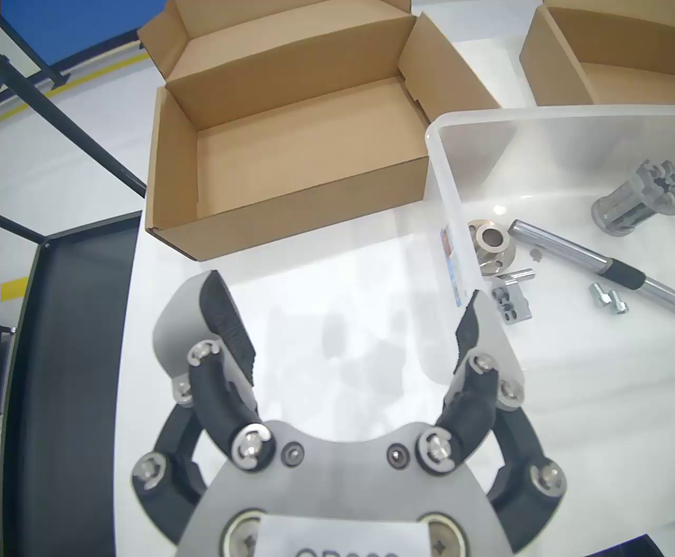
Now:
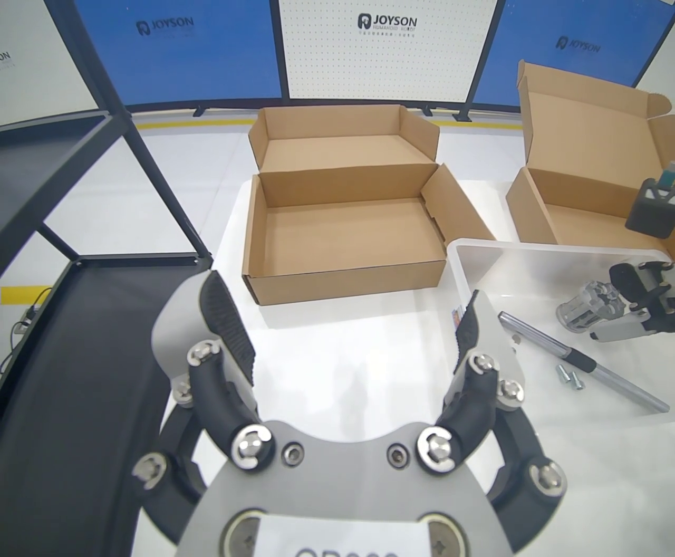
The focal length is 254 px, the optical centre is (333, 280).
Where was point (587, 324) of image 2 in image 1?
[634, 222]
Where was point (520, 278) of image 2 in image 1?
[542, 167]
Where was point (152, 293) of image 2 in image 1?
[122, 262]
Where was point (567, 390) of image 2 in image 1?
[604, 315]
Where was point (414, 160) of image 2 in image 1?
[379, 17]
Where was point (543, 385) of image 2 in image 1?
[571, 313]
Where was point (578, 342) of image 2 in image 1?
[622, 248]
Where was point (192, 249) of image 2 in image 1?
hidden
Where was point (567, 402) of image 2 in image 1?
[602, 332]
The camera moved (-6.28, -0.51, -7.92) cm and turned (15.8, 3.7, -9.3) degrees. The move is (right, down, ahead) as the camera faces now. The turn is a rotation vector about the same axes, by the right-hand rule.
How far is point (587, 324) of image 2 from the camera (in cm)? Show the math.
In image 1: (634, 222)
Lens distortion: too large to triangulate
Depth by eye ≈ 30.8 cm
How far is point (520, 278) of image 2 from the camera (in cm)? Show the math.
In image 1: (542, 167)
Lens distortion: too large to triangulate
Depth by eye ≈ 33.3 cm
